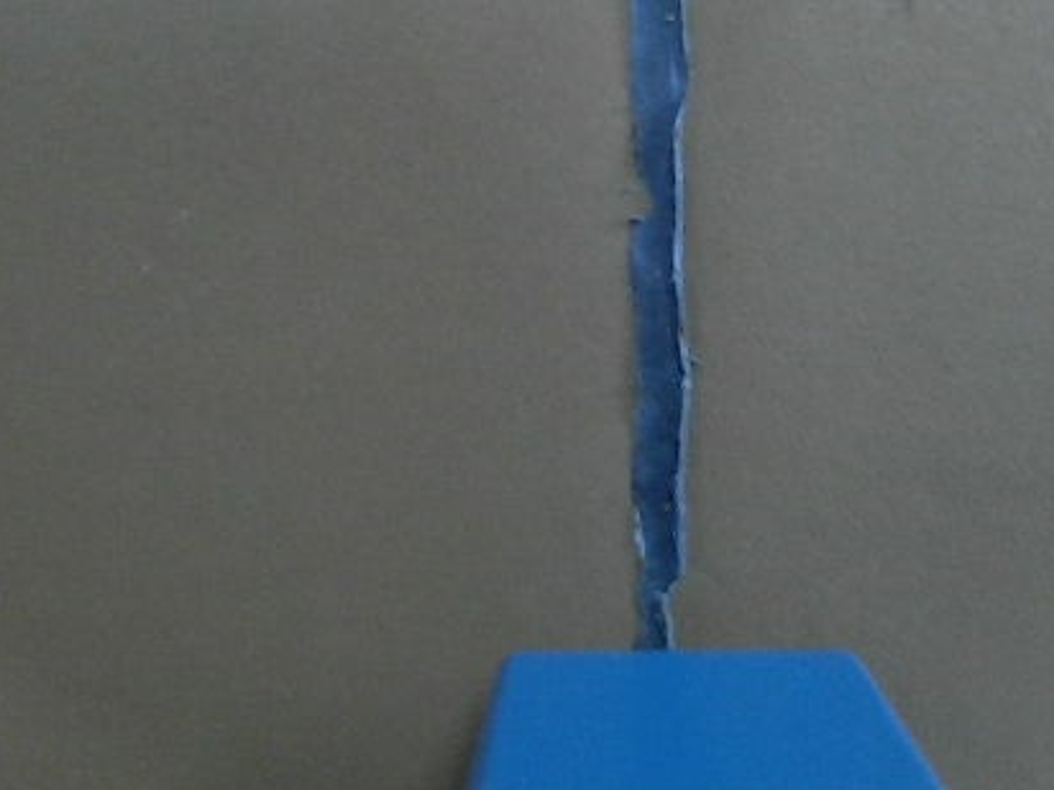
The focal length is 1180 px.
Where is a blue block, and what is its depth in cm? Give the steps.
Position in the image: (638, 773)
Edges: (474, 775), (932, 775)
Apparent size = 932 - 474 = 458 px
True size ~ 5.1 cm
Depth = focal length * true size / apparent size = 1180 * 5.1 / 458 = 13.1 cm
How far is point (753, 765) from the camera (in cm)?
13.3
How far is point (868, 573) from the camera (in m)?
0.177
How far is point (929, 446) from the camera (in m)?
0.178
